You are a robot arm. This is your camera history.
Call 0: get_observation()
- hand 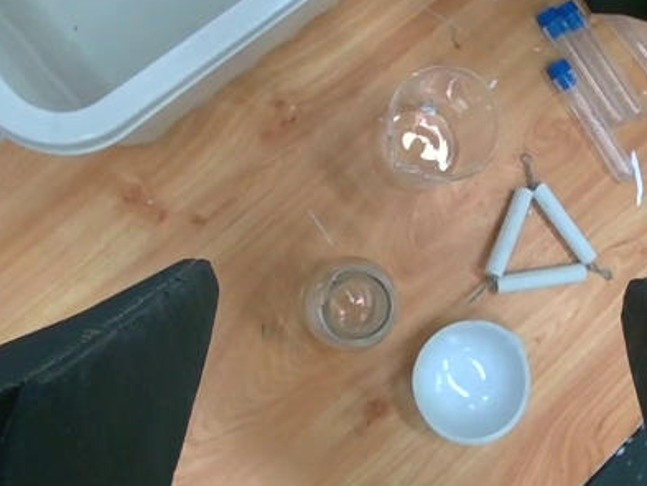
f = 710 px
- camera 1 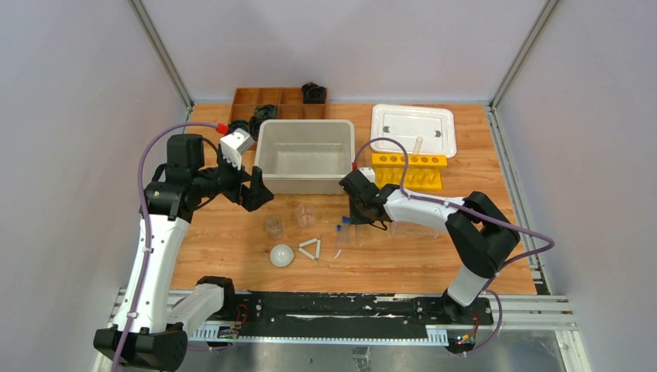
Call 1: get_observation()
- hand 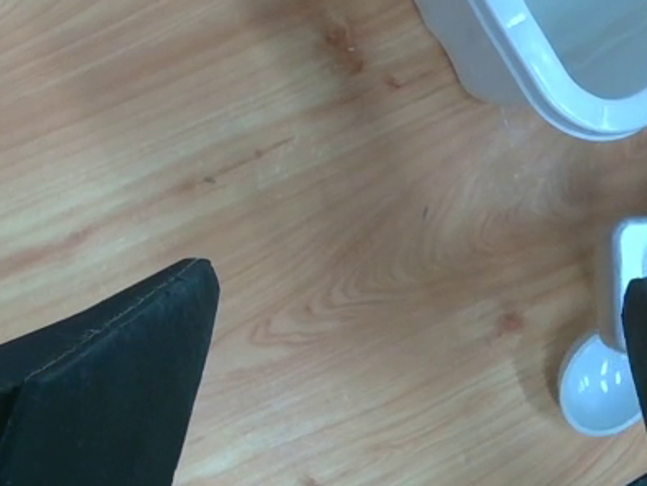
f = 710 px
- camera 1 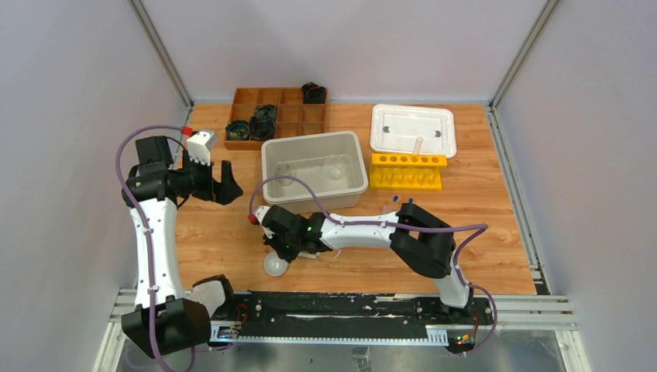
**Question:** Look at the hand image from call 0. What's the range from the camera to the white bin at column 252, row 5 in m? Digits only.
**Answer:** 0.255

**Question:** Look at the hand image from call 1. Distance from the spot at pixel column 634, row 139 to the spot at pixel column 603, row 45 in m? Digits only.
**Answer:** 0.057

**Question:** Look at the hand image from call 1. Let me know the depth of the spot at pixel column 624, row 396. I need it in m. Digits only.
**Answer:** 0.370

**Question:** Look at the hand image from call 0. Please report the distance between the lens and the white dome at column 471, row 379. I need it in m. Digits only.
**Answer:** 0.387

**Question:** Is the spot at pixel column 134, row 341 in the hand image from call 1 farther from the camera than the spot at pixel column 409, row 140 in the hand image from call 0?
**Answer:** no

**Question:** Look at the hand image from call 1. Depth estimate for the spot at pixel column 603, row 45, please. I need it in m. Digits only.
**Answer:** 0.351

